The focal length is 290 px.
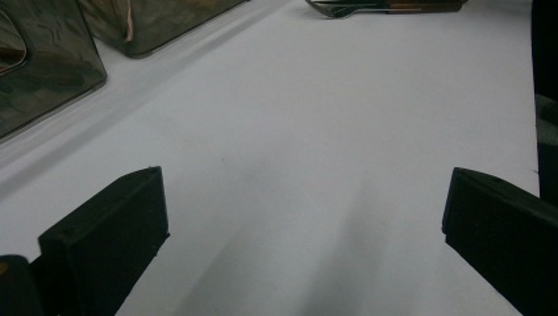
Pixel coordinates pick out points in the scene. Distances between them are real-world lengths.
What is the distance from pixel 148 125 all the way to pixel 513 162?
23.3 cm

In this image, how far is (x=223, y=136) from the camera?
0.554 feet

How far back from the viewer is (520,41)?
0.300m

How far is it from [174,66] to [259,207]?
0.127m

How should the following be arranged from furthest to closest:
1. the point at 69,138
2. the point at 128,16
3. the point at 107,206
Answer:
the point at 128,16, the point at 69,138, the point at 107,206

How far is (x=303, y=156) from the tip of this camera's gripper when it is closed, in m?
0.055

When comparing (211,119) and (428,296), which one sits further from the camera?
(211,119)

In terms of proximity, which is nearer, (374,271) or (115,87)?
(374,271)

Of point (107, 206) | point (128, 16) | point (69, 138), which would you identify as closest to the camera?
point (107, 206)

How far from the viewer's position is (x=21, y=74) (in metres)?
0.140

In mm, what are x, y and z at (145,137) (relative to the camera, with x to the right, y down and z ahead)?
(-76, -12, 161)

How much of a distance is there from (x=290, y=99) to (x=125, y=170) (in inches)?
4.37

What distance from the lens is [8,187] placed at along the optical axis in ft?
0.436

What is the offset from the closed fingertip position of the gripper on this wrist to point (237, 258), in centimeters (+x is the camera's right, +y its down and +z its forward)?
(-2.8, 3.7, 1.2)

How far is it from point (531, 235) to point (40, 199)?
0.179 metres

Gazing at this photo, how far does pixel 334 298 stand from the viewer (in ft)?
0.395

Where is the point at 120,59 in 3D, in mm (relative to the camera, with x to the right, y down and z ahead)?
(-113, -70, 201)

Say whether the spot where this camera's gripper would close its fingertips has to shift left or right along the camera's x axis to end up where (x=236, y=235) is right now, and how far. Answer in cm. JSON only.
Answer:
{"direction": "left", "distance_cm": 2.9}

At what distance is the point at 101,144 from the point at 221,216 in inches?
3.14

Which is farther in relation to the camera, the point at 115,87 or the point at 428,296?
the point at 115,87

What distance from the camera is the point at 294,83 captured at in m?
0.209

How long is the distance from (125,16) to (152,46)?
0.027 meters

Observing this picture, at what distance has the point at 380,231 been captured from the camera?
14.3cm

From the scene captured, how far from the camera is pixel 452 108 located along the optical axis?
0.214 m

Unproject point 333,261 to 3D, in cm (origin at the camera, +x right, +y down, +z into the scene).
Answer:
(2.5, 4.7, 13.0)

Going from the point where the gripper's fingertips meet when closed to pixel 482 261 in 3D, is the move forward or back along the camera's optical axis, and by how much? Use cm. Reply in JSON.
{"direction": "back", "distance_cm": 4.2}

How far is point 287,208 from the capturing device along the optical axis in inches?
5.68
